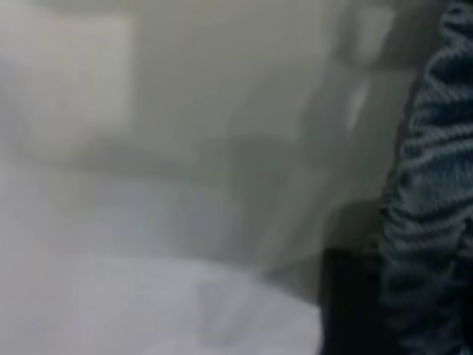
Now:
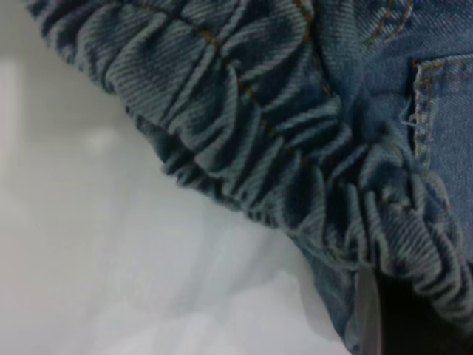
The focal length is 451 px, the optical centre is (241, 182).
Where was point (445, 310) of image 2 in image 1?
on the gripper
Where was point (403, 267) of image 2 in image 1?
on the gripper
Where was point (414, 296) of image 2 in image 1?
on the gripper
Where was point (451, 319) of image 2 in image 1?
on the gripper
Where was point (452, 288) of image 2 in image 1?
on the gripper
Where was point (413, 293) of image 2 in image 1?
on the gripper
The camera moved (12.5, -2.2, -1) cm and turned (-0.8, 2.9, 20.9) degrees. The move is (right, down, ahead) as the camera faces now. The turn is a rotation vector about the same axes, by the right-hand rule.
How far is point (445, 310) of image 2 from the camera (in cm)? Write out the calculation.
Match in image 1: it moves with the camera, so can't triangulate
Depth by eye ~ 10.4 cm
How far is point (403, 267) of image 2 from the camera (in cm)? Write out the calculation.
Match in image 1: it moves with the camera, so can't triangulate
Depth by eye ~ 11.3 cm
